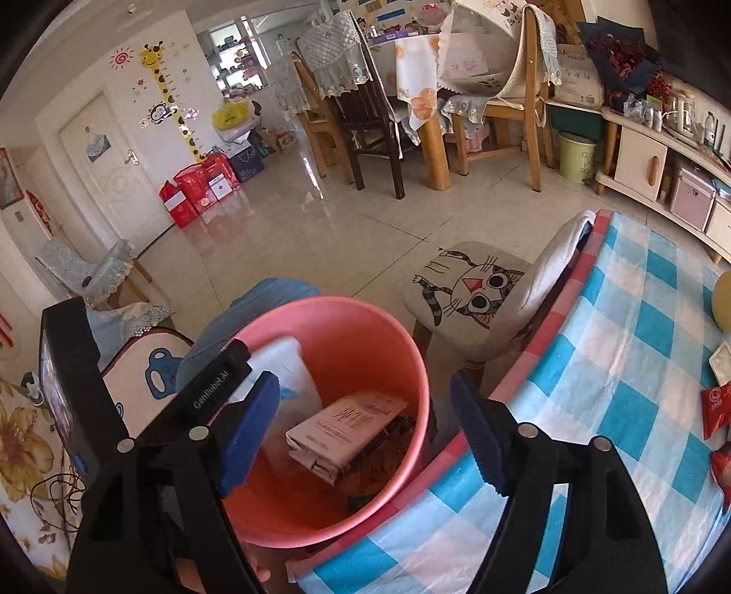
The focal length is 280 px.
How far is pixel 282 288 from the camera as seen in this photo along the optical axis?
0.38 m

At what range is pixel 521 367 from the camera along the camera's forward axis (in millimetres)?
211

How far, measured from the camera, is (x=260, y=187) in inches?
86.48

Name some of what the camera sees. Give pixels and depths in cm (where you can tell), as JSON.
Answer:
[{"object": "pale pink packet", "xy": [346, 429]}, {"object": "cat-print stool", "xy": [471, 293], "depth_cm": 51.3}, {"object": "white packet", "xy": [286, 365], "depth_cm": 26.4}, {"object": "blue checked cloth", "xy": [616, 388]}, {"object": "bin", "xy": [365, 330], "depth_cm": 24.5}]

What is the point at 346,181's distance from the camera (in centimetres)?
160.3

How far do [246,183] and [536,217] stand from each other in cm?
258.2

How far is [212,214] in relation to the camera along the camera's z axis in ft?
7.19

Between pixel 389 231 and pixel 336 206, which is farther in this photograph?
pixel 336 206

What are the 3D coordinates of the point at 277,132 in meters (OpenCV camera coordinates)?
(-1.069, -2.024, 2.782)

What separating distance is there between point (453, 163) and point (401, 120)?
1.586ft

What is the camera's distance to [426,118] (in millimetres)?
1002

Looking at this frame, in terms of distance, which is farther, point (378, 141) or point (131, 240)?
point (131, 240)

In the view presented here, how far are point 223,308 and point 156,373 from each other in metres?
0.79

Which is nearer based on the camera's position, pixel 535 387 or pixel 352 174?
pixel 535 387

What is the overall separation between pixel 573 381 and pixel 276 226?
5.367 ft

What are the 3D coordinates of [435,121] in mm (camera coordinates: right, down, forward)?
(303, -806, 1039)

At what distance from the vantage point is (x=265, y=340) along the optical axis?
271 millimetres

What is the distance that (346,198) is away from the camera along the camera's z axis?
1.50 meters
